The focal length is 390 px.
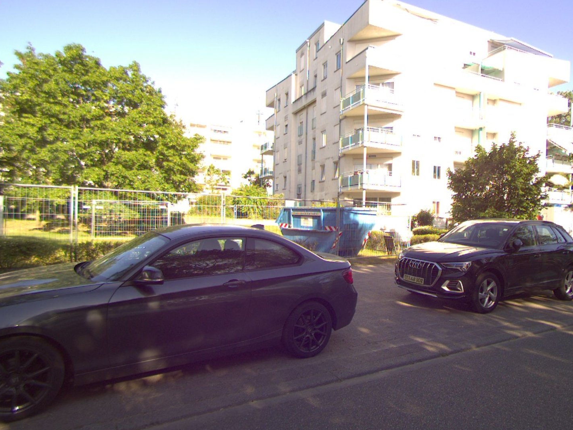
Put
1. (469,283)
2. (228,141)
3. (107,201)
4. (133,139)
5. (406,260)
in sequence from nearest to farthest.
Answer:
(469,283), (406,260), (107,201), (133,139), (228,141)

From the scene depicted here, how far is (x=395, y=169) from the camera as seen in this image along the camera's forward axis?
91.8 feet

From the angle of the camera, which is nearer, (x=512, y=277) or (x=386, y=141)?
(x=512, y=277)

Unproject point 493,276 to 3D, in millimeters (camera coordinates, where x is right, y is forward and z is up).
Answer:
(3639, 6635, -1041)

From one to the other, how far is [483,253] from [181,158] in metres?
19.6

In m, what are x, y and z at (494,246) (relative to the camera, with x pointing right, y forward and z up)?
(3.75, 6.82, -0.54)

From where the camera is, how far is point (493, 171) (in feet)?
56.2

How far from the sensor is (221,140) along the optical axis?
258ft

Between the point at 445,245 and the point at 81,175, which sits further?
the point at 81,175

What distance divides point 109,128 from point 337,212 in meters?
15.2

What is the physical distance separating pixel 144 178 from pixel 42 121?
5.51 metres

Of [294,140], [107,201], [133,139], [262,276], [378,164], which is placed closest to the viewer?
[262,276]

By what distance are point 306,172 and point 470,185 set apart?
1914 cm

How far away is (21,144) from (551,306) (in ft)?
101

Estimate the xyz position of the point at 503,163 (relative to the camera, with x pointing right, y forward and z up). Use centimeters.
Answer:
(951, 1664, 219)

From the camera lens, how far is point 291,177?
131ft

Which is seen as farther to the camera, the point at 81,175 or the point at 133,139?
the point at 133,139

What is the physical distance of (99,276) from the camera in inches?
145

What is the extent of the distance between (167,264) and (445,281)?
441 cm

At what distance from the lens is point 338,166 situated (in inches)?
1184

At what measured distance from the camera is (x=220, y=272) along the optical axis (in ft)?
12.7

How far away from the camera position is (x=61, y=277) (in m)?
3.51

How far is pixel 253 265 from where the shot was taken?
169 inches
